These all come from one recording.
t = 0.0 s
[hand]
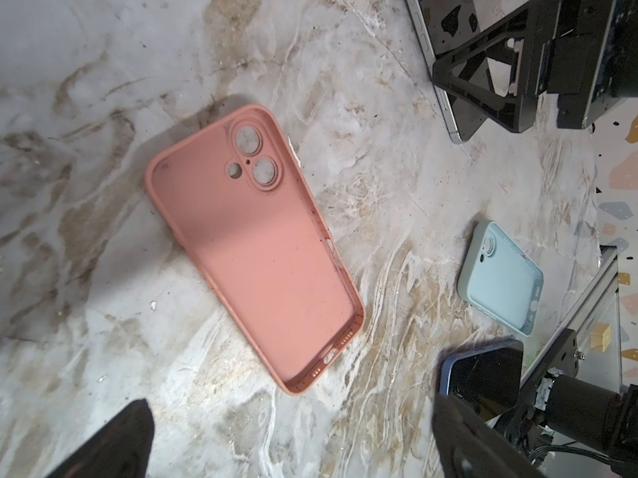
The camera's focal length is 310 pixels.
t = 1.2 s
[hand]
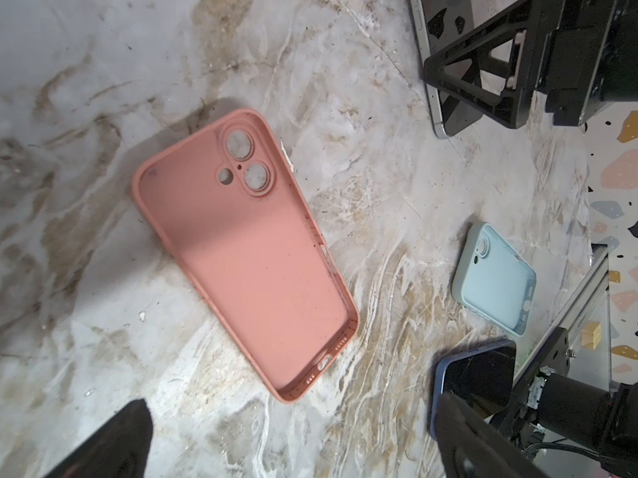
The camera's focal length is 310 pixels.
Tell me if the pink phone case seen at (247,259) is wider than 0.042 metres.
yes

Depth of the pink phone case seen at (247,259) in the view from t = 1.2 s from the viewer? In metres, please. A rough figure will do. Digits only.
0.17

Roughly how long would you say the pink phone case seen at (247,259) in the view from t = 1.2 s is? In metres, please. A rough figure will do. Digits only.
0.16

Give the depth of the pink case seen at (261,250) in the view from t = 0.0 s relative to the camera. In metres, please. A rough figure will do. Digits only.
0.18

